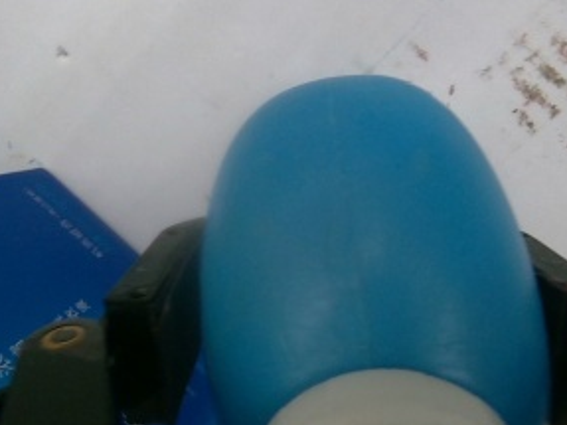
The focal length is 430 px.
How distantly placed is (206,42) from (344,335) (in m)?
0.177

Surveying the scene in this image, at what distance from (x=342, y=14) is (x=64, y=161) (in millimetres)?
158

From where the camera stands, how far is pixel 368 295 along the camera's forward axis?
0.069 meters

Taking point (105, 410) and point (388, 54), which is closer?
point (105, 410)

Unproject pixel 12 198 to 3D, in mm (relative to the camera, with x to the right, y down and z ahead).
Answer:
(-125, -6, 201)

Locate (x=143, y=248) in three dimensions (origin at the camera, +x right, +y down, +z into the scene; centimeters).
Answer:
(-7.6, 1.9, 23.5)

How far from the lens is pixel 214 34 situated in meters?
0.204

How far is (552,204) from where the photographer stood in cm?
20.9

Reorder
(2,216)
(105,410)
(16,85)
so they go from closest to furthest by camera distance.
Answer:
(105,410), (2,216), (16,85)

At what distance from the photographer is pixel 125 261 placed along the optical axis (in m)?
0.224

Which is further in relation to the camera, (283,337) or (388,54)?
(388,54)

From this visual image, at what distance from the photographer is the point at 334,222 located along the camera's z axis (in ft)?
0.249

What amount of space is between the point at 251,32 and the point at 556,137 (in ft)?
0.502

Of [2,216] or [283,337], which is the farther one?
[2,216]

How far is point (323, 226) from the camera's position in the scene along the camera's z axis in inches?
2.99

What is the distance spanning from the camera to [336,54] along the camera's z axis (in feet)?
0.660

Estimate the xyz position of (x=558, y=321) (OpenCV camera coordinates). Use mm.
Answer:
(52, 21, 79)

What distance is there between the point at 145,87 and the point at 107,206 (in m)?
0.066

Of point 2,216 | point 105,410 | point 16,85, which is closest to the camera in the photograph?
point 105,410

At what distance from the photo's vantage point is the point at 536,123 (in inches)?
7.88

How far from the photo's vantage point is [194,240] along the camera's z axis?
98 millimetres

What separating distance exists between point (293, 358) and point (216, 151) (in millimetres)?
165

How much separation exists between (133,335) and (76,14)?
19.1cm
